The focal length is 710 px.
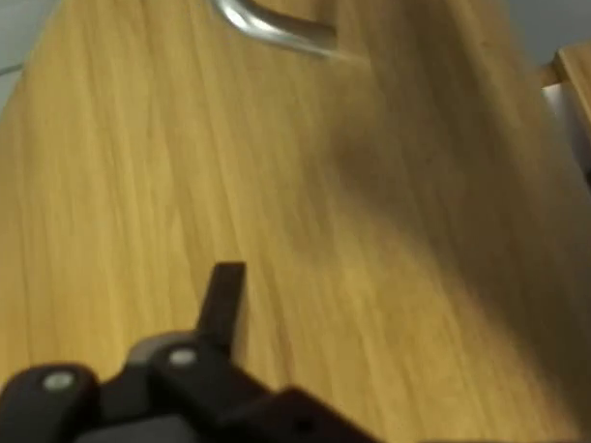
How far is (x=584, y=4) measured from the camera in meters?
0.852

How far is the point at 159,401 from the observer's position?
0.370 feet

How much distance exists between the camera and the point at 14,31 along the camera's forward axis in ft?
3.162

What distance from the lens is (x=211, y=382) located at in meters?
0.110

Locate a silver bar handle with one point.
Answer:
(265,24)

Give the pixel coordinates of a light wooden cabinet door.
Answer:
[159, 188]

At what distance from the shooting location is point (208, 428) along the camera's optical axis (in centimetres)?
9.9

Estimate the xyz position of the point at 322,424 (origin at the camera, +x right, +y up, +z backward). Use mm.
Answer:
(4, -26, -93)

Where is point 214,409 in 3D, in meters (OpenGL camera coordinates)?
(-0.011, -0.026, -0.101)

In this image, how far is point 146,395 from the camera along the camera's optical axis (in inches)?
4.50

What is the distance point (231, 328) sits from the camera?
0.129 meters

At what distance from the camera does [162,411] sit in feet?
0.369
